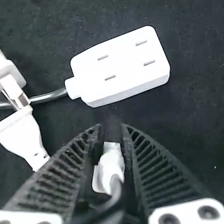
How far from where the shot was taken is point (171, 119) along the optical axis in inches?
5.94

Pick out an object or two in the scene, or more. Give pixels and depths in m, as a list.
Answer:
- white two-outlet socket (120, 68): 0.139 m
- small white plug (107, 165): 0.121 m

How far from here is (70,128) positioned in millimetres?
153

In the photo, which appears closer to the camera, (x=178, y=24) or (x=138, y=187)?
(x=138, y=187)

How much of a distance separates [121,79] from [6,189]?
8.8 centimetres

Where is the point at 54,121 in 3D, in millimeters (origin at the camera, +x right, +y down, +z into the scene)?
(-34, 5, 154)

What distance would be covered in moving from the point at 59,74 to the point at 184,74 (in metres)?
0.079

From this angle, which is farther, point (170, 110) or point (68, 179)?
point (170, 110)

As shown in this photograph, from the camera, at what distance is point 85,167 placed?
107mm

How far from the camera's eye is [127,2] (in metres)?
0.162

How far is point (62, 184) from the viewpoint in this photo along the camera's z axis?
0.320 ft

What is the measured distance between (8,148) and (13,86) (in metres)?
0.033

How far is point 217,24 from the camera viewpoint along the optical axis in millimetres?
157

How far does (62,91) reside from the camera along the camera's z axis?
0.503 feet

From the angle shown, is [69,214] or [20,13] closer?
[69,214]

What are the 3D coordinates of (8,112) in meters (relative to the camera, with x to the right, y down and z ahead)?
(-0.061, 0.000, 0.158)

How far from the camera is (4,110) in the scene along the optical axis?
0.517ft

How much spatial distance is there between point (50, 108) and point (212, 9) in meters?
0.122
